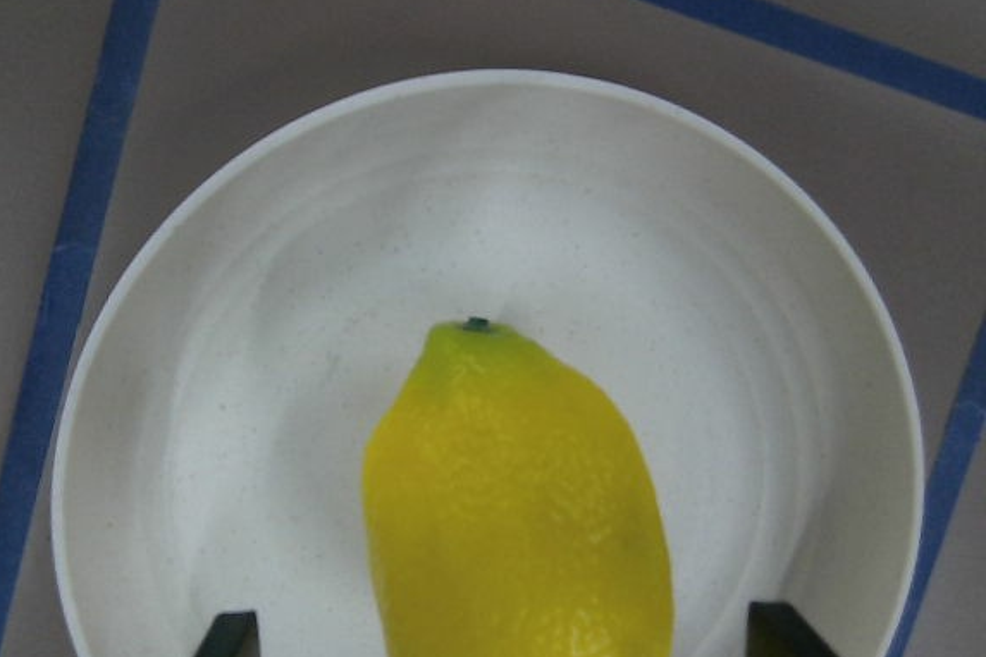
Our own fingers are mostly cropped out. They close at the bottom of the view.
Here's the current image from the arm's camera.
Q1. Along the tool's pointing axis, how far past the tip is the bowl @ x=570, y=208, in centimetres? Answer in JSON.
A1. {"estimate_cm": 4.2}

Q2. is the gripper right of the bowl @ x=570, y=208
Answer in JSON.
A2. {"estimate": false}

